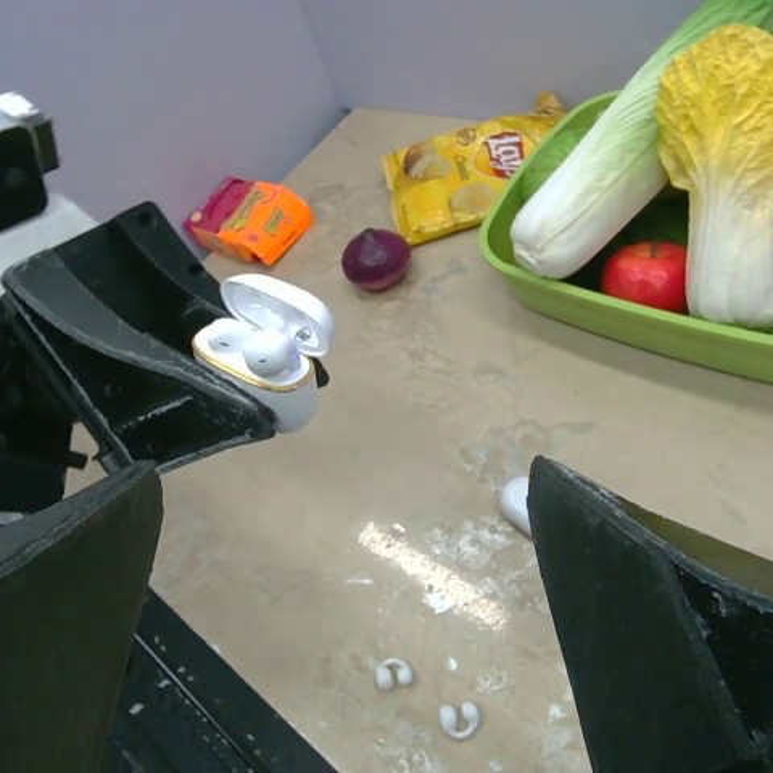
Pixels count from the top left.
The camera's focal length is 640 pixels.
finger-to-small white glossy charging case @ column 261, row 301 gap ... 10.2 cm
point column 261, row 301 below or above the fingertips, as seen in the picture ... above
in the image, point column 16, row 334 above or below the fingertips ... above
